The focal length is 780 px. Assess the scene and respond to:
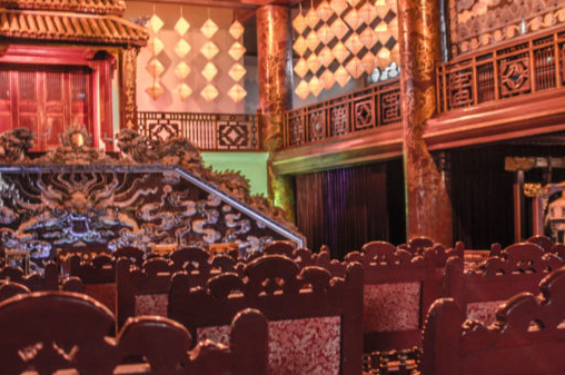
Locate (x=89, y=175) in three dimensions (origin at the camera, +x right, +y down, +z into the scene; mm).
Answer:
(-2223, -136, 9065)

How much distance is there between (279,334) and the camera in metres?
1.89

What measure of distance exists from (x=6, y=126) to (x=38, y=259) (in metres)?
4.81

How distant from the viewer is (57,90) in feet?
42.5

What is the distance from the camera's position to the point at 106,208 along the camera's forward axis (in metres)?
8.97

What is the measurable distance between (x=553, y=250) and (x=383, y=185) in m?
7.21

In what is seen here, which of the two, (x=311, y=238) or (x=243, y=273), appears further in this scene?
(x=311, y=238)

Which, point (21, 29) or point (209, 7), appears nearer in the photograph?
point (21, 29)

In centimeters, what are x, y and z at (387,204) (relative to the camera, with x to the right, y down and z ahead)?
(143, 23, 1047)

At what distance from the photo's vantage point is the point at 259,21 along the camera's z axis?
40.6 feet

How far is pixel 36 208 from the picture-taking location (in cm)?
874

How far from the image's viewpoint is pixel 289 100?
12336 mm

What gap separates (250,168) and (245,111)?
1.89m

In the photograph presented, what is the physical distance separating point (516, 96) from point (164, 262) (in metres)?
5.72

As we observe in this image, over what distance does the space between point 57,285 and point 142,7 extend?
11.1 m

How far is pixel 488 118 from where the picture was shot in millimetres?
7605

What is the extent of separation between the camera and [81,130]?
956cm

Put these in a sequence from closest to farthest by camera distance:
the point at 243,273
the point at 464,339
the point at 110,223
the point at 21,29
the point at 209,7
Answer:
the point at 464,339 < the point at 243,273 < the point at 110,223 < the point at 21,29 < the point at 209,7

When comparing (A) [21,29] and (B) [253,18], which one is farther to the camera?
(B) [253,18]

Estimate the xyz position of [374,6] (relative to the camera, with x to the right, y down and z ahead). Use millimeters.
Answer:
(1161, -2278, 9849)

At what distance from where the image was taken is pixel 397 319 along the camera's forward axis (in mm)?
2892

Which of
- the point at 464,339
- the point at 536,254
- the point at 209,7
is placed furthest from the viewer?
the point at 209,7

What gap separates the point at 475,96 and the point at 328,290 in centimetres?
649
